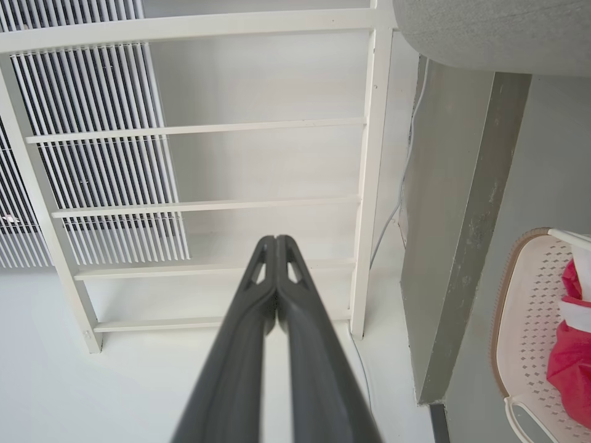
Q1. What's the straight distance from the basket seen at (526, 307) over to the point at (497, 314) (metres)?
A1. approx 0.040 m

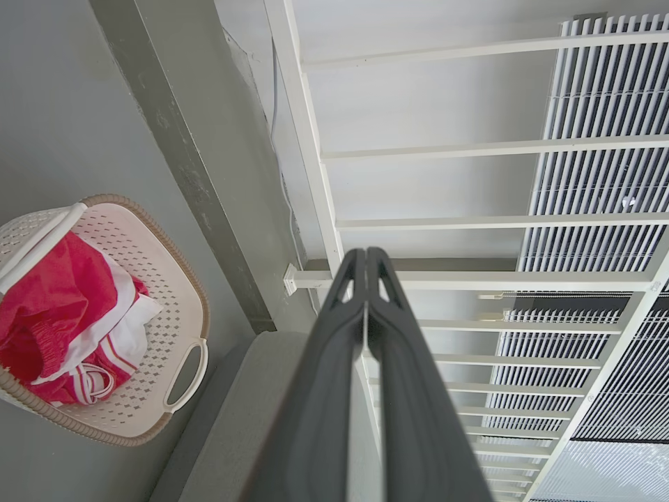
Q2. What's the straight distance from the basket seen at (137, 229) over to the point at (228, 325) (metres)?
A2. approx 0.468 m

